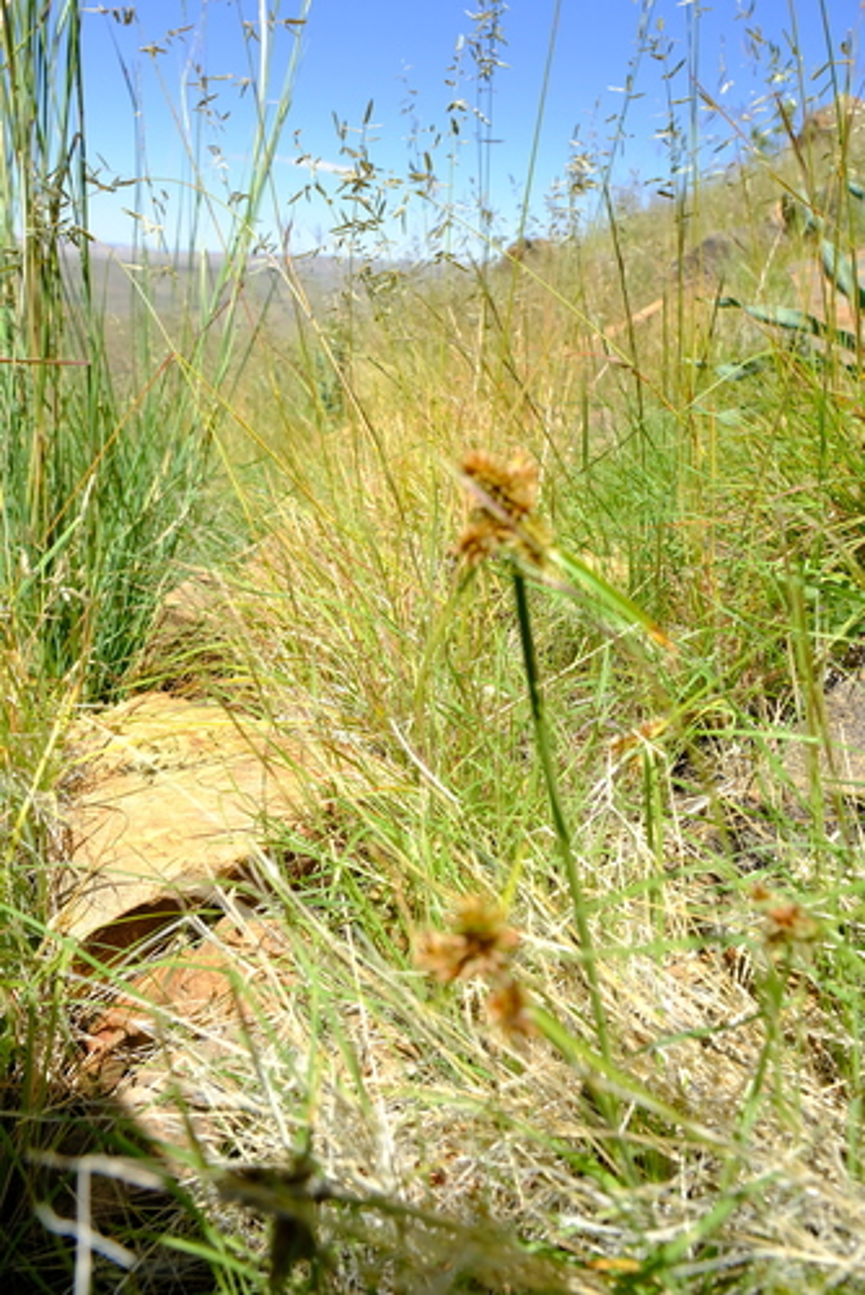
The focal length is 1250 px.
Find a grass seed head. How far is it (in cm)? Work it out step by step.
Position in the image: (501, 508)
Edge pixels: (490, 454), (511, 550)
Size in the image = √((511 - 490)² + (550 - 454)²) = 98 px
Real size ≈ 2.4 cm
Depth = focal length · real size / size in the image = 1250 · 2.4 / 98 = 30.6 cm
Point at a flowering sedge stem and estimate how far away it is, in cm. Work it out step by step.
Position in the image: (560, 814)
Edge pixels: (514, 576), (607, 1058)
Size in the image = √((607 - 514)² + (1058 - 576)²) = 491 px
Real size ≈ 13.1 cm
Depth = focal length · real size / size in the image = 1250 · 13.1 / 491 = 33.4 cm
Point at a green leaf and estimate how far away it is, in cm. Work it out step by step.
Position in the image: (609, 596)
Edge pixels: (550, 552), (674, 648)
Size in the image = √((674 - 550)² + (648 - 552)²) = 157 px
Real size ≈ 4.1 cm
Depth = focal length · real size / size in the image = 1250 · 4.1 / 157 = 32.6 cm
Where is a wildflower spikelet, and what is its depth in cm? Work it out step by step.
Position in the image: (480, 962)
Edge pixels: (454, 915), (529, 1034)
Size in the image = √((529 - 454)² + (1034 - 915)²) = 141 px
Real size ≈ 3.3 cm
Depth = focal length · real size / size in the image = 1250 · 3.3 / 141 = 29.3 cm
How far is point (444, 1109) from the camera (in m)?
0.475
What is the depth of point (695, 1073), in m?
0.457
